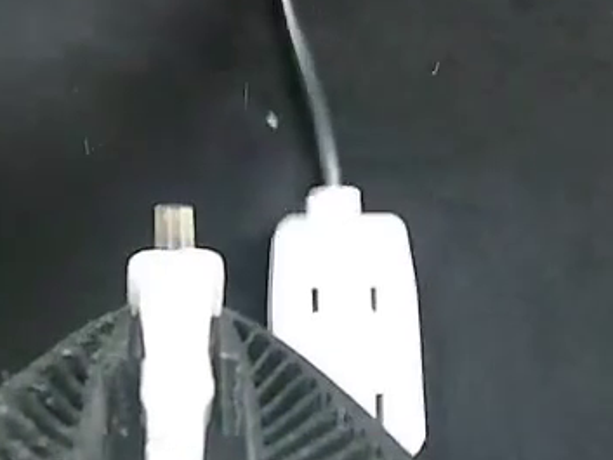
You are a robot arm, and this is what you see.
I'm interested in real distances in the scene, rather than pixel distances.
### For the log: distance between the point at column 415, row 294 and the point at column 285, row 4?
About 7.5 cm.

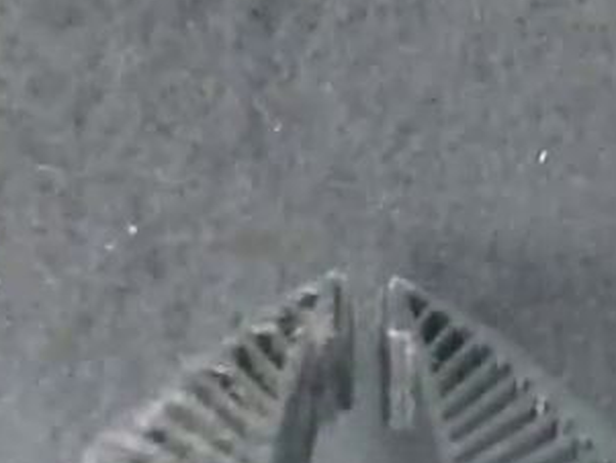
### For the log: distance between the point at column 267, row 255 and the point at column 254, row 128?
About 1.9 cm.

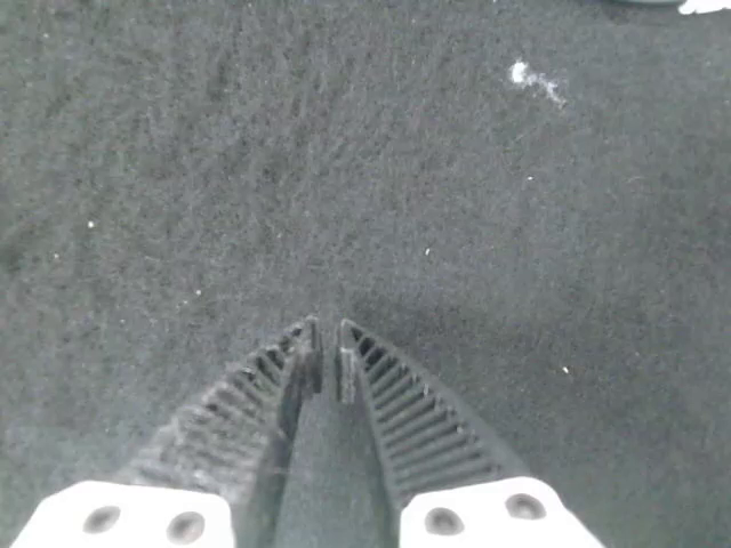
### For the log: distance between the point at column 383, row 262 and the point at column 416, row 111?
About 4.1 cm.

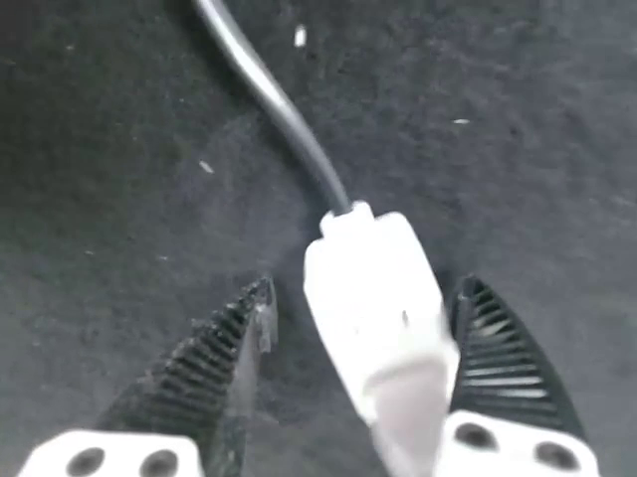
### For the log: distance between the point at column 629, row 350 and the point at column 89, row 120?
About 16.3 cm.

